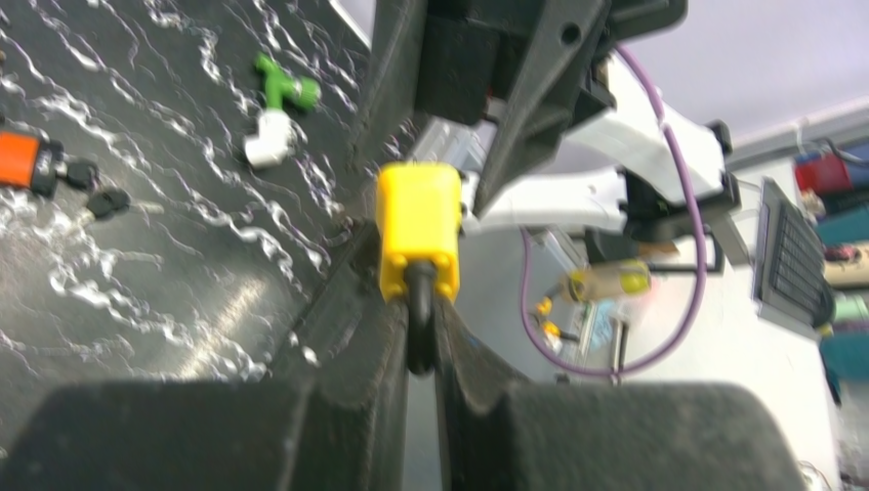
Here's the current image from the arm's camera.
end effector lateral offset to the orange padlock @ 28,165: 34.0 cm left
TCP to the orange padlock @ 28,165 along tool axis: 21.5 cm
